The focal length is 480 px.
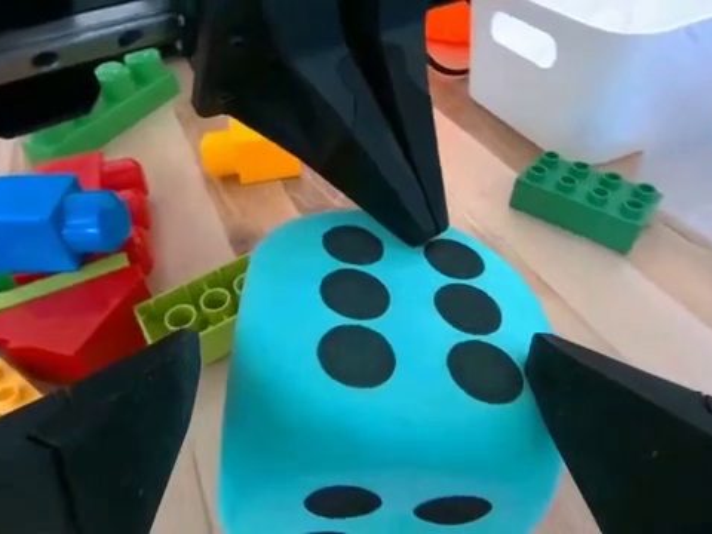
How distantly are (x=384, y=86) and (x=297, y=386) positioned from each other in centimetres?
8.0

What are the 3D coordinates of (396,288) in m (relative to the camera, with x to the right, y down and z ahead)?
(0.010, 0.005, 0.123)

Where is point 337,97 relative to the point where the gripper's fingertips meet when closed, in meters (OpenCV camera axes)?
(-0.007, -0.060, 0.008)

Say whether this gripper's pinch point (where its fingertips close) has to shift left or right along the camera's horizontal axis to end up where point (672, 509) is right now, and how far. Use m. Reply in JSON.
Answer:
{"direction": "right", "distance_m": 0.043}

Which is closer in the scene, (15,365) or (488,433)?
(488,433)

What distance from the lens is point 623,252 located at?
0.814 feet

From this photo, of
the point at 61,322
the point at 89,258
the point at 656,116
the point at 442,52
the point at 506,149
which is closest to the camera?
the point at 61,322

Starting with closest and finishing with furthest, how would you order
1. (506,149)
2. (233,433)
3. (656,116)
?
(233,433)
(656,116)
(506,149)

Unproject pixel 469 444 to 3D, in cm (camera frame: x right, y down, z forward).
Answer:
(2.3, 3.6, 9.9)

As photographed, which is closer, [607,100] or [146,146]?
[607,100]

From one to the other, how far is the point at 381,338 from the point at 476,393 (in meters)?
0.023

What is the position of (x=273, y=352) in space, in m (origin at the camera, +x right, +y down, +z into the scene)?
(-0.018, 0.018, 0.103)

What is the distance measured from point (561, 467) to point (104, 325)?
16.8 cm

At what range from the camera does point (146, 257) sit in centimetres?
23.4

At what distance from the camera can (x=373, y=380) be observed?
0.101 meters

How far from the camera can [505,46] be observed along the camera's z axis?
0.306m

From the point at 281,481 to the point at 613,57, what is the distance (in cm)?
25.2

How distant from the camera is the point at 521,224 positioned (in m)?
0.266

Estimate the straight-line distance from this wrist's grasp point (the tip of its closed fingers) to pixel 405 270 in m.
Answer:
0.028

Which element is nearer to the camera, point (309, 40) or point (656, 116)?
point (309, 40)

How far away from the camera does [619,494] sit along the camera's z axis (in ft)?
0.272

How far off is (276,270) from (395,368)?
4.0 cm

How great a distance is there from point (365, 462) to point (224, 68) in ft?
0.327

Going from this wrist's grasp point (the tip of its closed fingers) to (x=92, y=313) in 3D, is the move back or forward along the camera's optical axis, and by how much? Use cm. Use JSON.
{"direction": "forward", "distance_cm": 7.9}

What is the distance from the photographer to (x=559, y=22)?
0.259 meters

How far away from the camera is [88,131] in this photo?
31.9cm

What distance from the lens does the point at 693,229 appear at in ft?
0.848
